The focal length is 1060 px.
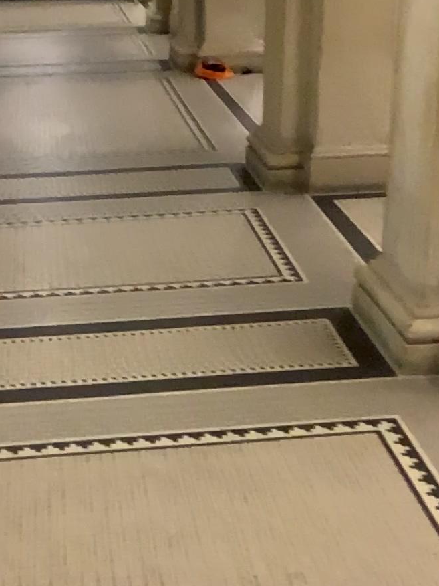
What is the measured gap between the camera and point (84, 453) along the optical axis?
12.0 ft

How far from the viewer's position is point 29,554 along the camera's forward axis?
10.1 feet

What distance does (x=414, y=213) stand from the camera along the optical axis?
4.24 meters

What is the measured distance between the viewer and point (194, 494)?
341 centimetres

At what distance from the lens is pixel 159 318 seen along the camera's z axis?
15.3 ft

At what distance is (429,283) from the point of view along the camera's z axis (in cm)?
420

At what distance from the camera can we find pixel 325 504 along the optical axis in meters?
3.36

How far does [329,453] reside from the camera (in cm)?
366

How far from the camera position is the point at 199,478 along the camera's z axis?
11.5 ft
